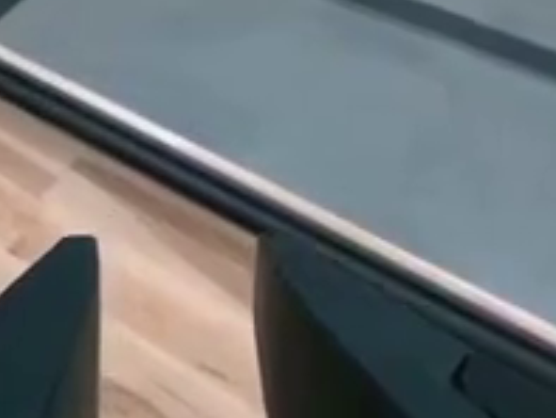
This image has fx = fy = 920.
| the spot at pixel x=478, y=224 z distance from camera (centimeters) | 170.3 |
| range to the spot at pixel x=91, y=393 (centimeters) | 9.2 |
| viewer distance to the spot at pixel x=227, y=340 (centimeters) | 55.0 |
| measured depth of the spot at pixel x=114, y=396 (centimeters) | 52.4 |
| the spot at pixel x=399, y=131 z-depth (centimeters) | 182.2 |
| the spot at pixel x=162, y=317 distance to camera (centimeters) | 55.7 |
